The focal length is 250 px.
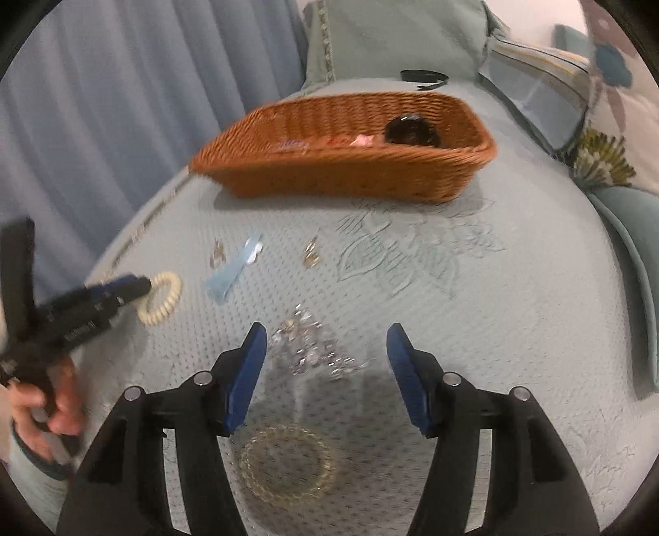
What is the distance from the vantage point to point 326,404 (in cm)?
12.2

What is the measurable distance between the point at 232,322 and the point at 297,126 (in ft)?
0.936

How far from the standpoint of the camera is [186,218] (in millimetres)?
279

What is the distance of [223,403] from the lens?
0.214ft

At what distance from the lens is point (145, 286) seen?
18.8cm

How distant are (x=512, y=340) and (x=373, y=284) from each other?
99mm

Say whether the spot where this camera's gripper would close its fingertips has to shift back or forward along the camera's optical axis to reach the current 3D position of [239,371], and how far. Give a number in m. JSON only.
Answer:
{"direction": "back", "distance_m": 0.050}

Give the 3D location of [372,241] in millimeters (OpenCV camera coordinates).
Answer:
(33, -20, 188)

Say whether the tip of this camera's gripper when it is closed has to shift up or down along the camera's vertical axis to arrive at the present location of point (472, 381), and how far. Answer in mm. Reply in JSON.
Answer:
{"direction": "down", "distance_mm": 25}

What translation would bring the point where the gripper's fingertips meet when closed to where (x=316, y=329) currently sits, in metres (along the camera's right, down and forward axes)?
(-0.009, 0.001, 0.023)

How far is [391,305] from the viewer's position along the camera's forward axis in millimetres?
152

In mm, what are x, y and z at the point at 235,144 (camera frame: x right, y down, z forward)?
(-116, -155, 276)

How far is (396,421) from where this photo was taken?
10.9 cm

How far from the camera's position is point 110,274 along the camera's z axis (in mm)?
255

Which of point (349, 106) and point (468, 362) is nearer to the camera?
point (468, 362)

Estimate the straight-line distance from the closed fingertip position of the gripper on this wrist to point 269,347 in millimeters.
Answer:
44

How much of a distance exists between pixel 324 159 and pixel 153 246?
0.780 ft

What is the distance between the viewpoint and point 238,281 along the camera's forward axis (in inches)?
7.50

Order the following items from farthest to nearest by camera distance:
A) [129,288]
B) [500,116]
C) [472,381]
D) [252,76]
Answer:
[252,76]
[500,116]
[129,288]
[472,381]

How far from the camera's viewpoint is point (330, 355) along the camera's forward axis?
0.459ft

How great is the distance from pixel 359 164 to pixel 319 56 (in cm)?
104.8

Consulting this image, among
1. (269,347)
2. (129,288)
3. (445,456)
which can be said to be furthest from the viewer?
(129,288)

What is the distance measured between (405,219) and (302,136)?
0.720ft

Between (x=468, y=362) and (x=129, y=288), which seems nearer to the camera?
(x=468, y=362)

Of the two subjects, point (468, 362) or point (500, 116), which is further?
point (500, 116)

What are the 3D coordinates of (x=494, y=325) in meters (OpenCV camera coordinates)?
(0.102, 0.035, 0.129)

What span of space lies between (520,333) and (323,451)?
13.4 cm
